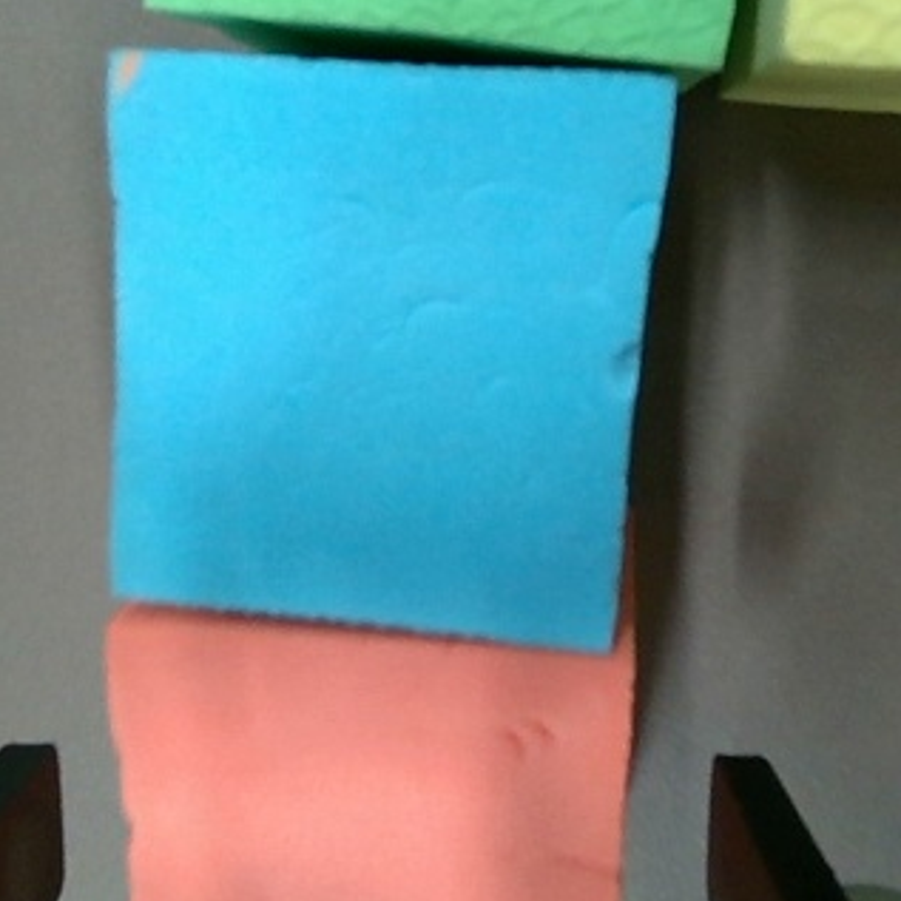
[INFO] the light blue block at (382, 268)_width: 57 mm
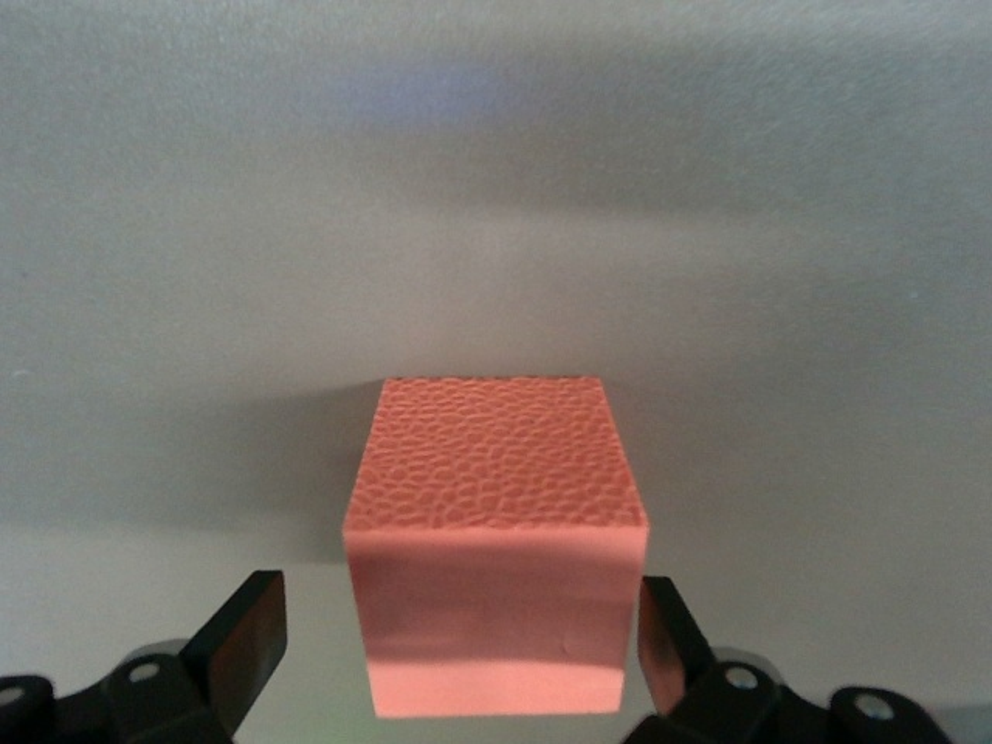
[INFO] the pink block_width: 59 mm
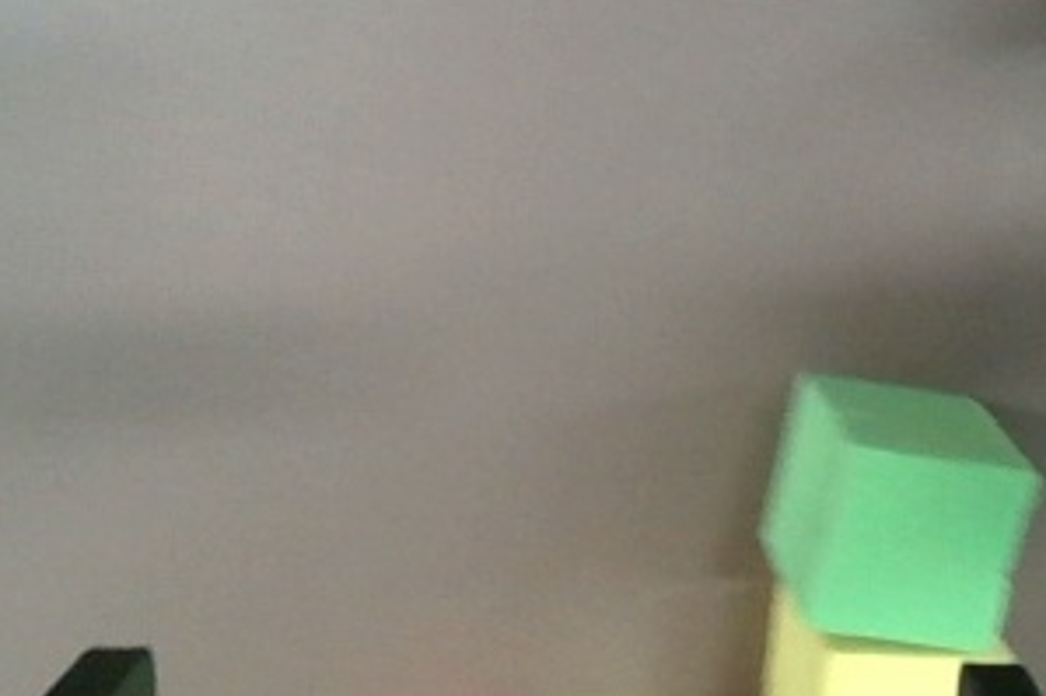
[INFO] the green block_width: 83 mm
